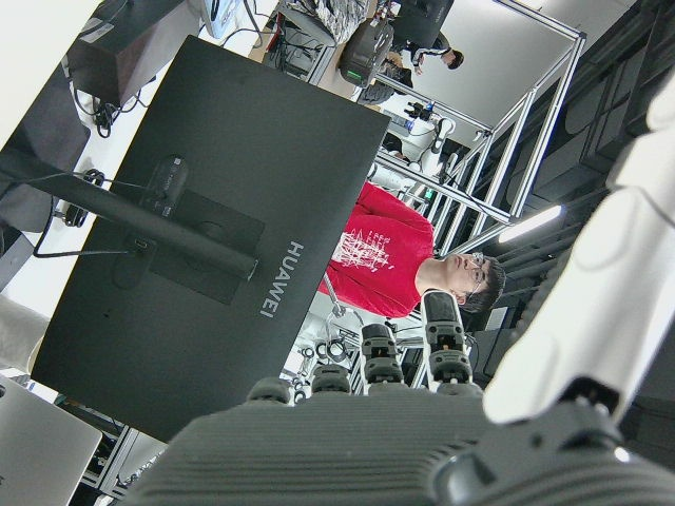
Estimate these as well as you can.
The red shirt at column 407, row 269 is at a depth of 186.6cm.
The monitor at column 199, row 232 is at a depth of 59.2cm.
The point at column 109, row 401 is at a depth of 65.7cm.
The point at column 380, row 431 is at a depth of 10.1cm.
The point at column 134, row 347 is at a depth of 65.5cm.
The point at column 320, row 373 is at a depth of 21.6cm.
